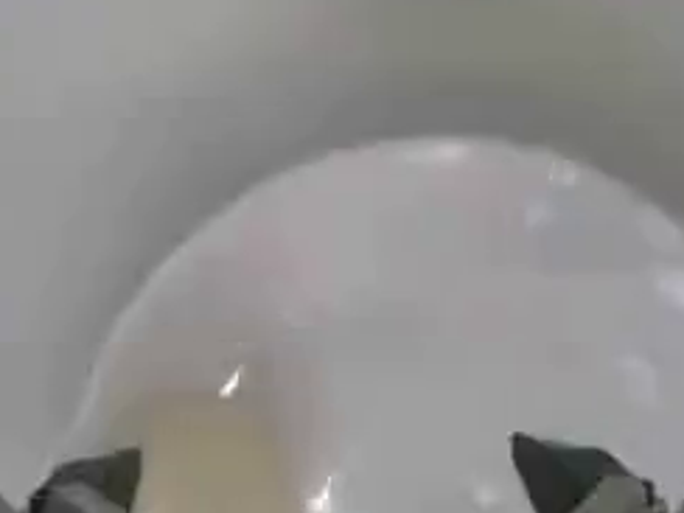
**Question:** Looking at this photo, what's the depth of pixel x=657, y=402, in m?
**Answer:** 0.405 meters

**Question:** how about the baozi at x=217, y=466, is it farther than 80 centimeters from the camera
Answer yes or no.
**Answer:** No

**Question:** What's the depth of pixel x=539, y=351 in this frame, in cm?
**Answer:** 39.8 centimeters

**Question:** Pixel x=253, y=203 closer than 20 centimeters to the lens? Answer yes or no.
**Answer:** No

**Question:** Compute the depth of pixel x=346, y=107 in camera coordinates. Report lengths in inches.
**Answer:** 15.5 inches

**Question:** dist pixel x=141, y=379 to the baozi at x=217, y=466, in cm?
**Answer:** 4.9 centimeters

